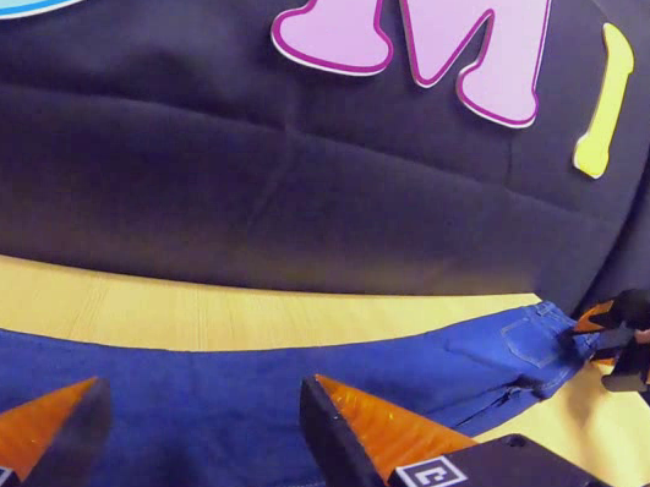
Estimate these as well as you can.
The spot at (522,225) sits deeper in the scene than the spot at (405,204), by 114mm.
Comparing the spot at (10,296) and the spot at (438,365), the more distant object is the spot at (438,365).
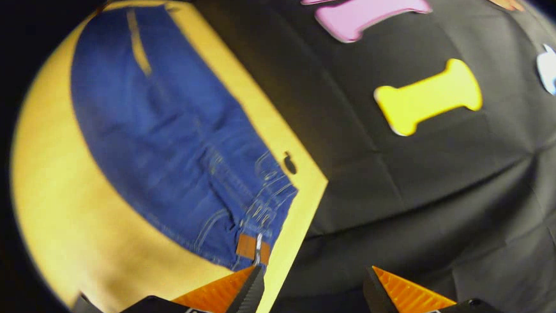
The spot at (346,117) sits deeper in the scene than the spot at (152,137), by 283mm.
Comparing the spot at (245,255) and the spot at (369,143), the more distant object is the spot at (369,143).
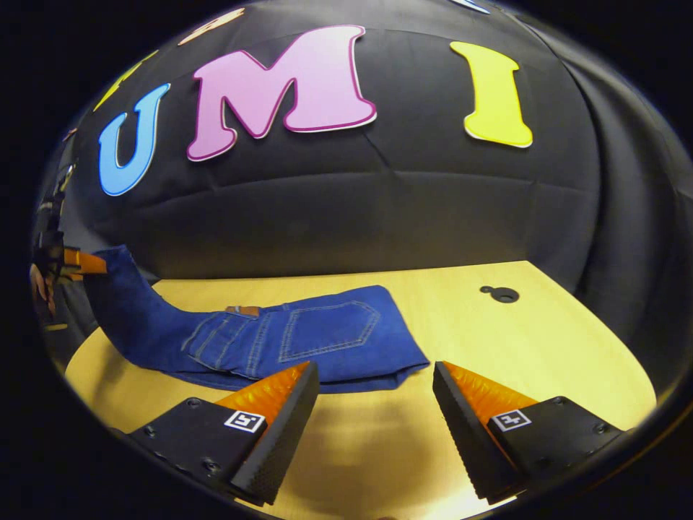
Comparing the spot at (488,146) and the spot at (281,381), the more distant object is the spot at (488,146).
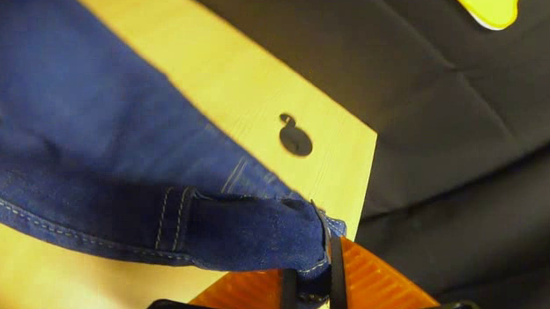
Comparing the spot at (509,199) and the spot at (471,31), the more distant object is the spot at (509,199).
